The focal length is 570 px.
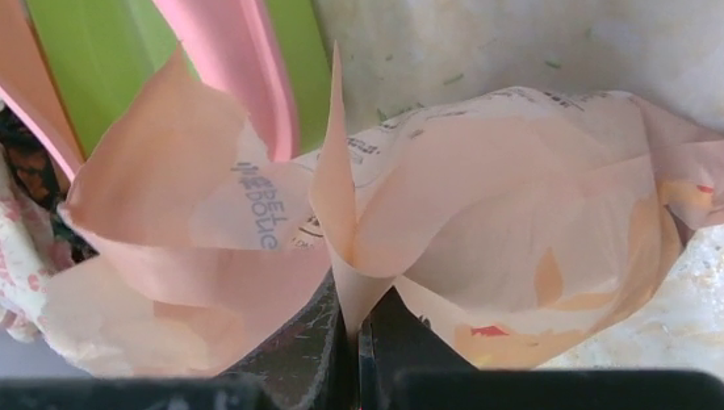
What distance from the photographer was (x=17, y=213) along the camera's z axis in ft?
1.979

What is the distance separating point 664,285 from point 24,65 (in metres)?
0.512

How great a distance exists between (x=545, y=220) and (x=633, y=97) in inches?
5.83

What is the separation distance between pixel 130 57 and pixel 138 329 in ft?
1.428

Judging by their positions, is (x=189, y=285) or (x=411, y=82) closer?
(x=189, y=285)

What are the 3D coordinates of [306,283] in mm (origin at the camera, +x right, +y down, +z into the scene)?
(-17, 24, 178)

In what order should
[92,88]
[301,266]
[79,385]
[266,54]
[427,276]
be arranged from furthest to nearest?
[92,88], [266,54], [301,266], [427,276], [79,385]

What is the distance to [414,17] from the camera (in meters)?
0.360

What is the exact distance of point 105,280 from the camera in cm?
18.9

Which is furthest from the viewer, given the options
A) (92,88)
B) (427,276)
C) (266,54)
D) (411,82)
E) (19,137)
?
(19,137)

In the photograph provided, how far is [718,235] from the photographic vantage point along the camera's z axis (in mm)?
286

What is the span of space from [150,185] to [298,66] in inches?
7.95

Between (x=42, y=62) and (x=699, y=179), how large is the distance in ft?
1.688

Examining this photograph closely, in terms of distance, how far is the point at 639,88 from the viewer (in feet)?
0.950

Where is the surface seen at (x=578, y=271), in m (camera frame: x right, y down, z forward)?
(0.072, 0.022, 0.186)

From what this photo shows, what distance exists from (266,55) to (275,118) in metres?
0.037

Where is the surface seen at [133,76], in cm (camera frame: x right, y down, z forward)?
(-22.0, -12.4, 54.9)

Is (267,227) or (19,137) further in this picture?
(19,137)

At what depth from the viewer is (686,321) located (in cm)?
30.9

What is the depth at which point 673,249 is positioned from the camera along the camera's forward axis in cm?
29.0

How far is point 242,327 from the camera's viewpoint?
0.596ft

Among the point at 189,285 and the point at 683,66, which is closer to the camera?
the point at 189,285

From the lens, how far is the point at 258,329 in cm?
18.1
